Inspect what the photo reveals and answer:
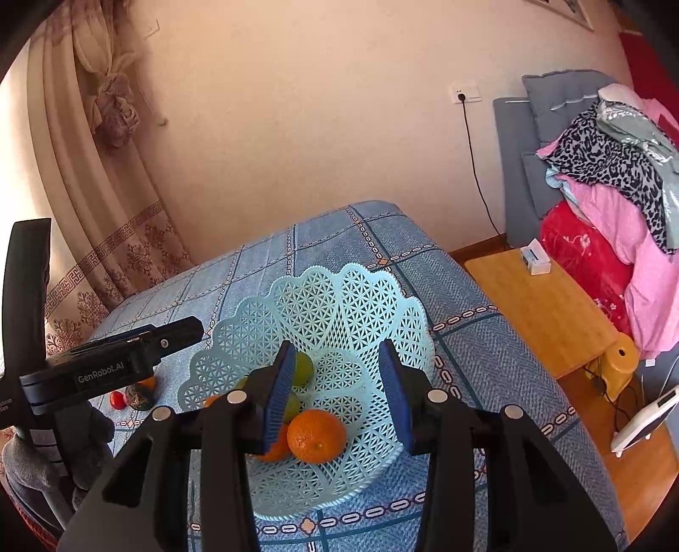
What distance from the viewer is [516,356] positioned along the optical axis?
0.169 meters

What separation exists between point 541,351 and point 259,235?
1229 millimetres

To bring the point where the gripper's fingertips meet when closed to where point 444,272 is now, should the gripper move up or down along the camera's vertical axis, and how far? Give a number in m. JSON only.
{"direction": "up", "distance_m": 0.045}

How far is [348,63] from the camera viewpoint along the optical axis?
2.729 feet

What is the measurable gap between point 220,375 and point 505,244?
1644 millimetres

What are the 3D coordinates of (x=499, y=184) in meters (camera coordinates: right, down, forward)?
(0.911, -0.534, 1.188)

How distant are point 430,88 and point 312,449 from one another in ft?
4.369

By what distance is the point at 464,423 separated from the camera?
0.061 m

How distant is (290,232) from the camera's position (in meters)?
0.520

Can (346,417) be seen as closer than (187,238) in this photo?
Yes

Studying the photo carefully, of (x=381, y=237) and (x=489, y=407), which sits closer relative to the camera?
(x=489, y=407)

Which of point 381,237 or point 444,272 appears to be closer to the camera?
point 444,272

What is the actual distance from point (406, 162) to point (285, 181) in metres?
0.565

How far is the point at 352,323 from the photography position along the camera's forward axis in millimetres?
237

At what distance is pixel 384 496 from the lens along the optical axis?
4.78 inches

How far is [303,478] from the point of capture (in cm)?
13.9

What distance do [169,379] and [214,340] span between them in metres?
0.130

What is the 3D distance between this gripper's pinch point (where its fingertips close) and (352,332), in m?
0.107

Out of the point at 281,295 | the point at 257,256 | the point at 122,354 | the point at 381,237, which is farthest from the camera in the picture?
the point at 257,256

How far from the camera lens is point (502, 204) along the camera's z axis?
4.114 ft

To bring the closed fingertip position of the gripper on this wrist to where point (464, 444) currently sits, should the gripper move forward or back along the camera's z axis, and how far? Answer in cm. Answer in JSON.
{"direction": "back", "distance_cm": 7.6}

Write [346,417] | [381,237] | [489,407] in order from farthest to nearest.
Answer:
[381,237] → [346,417] → [489,407]

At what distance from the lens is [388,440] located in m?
0.129

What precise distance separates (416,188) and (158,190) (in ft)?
4.148

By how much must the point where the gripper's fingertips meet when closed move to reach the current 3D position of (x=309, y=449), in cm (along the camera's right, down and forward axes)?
(-1.9, 7.2, 1.3)

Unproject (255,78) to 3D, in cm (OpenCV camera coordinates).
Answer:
(-34.4, -85.0, 82.0)

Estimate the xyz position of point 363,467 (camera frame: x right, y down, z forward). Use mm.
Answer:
(15, 108, 123)
